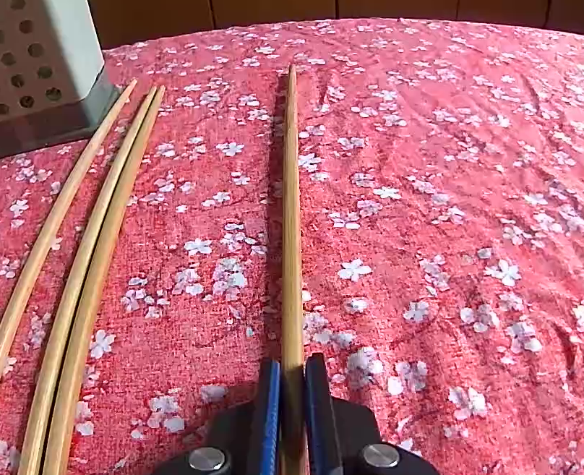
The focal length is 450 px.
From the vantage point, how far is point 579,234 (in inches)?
6.44

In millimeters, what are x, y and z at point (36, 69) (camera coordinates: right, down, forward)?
(-138, -93, 202)

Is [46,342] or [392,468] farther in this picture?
[46,342]

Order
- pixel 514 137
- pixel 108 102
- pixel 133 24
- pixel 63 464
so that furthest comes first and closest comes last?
1. pixel 133 24
2. pixel 108 102
3. pixel 514 137
4. pixel 63 464

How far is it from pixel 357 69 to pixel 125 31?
1242 millimetres

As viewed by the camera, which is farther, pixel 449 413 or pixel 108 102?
pixel 108 102

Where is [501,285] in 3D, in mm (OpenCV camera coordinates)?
(76, 17, 149)

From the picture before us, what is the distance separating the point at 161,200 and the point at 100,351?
0.076 meters

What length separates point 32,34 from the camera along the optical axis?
18.6 cm

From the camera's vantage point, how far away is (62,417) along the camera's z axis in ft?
0.396

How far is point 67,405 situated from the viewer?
0.124 meters

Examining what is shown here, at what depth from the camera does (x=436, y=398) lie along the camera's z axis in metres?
0.123

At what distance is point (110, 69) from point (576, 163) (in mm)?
314

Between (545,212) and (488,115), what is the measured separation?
3.18 inches

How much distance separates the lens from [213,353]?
0.140 metres

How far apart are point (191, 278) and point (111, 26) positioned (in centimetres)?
135.7

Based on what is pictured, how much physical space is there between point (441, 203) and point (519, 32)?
26.1 centimetres

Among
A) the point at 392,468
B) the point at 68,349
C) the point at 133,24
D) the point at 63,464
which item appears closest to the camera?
the point at 392,468

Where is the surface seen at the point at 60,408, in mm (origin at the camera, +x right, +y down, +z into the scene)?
(-75, 54, 123)

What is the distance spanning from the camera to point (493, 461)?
0.107 m

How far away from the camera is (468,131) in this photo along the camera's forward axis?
0.218 metres

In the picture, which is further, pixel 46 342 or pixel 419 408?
pixel 46 342

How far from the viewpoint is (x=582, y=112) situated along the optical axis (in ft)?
0.774
